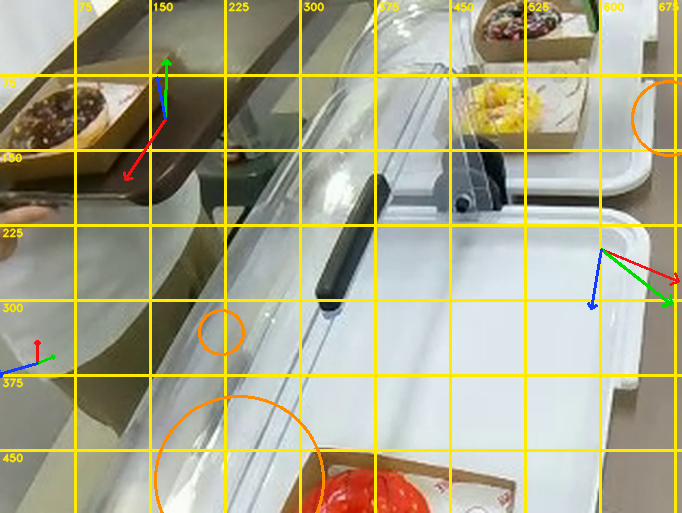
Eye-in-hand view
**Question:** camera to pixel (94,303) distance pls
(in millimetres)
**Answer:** 815

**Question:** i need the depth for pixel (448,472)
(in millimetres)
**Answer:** 477

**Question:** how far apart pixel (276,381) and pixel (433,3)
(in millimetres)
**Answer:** 379

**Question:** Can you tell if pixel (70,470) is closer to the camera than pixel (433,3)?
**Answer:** No

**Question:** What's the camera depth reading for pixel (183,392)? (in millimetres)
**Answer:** 395

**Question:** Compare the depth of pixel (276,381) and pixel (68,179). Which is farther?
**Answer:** pixel (68,179)

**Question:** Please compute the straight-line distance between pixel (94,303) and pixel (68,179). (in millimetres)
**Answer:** 239

